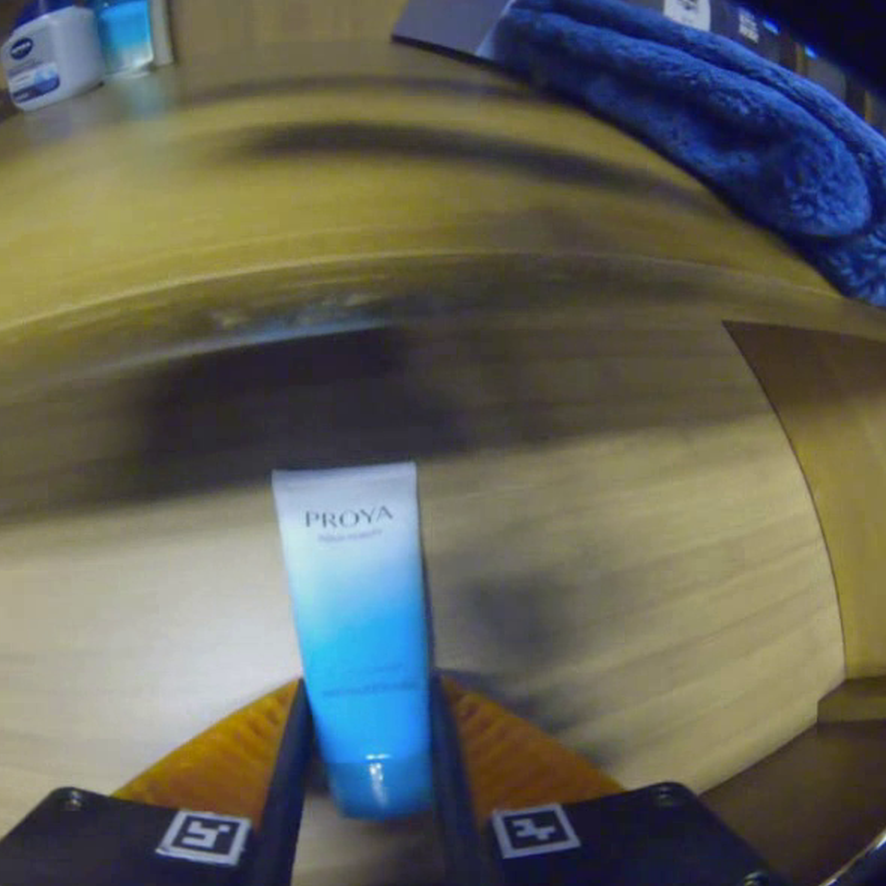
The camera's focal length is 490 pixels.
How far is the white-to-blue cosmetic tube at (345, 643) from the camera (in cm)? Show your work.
Physical span ≈ 3.5 cm
Edge pixels: (297, 648), (430, 636)
Span in pixels = √((430 - 297)² + (648 - 636)²) = 134 px
Distance from the camera = focal length × physical span / span in pixels = 490 × 3.5 / 134 = 12.8 cm
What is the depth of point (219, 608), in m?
0.147
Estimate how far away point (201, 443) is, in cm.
16.2
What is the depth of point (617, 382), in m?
0.178
